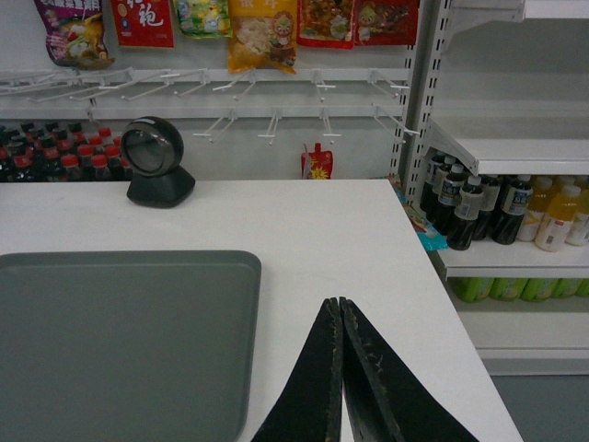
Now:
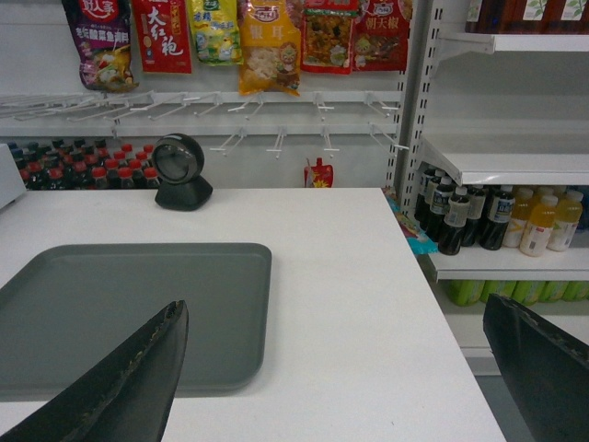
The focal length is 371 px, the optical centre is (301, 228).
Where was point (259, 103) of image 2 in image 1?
[251, 82]
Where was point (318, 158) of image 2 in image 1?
[317, 144]
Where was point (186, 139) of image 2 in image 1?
[161, 123]
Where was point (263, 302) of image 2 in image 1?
[250, 329]
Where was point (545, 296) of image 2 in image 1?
[558, 292]
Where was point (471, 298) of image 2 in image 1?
[480, 295]
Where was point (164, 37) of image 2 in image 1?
[141, 4]
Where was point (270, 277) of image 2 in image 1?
[258, 296]
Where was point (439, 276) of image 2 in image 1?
[448, 274]
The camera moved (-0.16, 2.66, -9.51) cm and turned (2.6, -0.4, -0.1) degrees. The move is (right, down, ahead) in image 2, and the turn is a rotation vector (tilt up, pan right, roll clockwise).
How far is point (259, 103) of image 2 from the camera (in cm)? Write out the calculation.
In image 1: (251, 82)
Lens distortion: small
Without the rotation = (251, 82) rotated by (-2.6, 0.4, 0.1) degrees = (255, 101)
Shift in x = 255 - 259 = -4 px, too small to triangulate
Estimated depth ≈ 109.9 cm
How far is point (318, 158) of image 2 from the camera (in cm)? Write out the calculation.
In image 1: (317, 144)
Lens distortion: small
Without the rotation = (317, 144) rotated by (-2.6, 0.4, 0.1) degrees = (320, 162)
Shift in y = 162 - 158 = 4 px, too small to triangulate
Estimated depth ≈ 117.3 cm
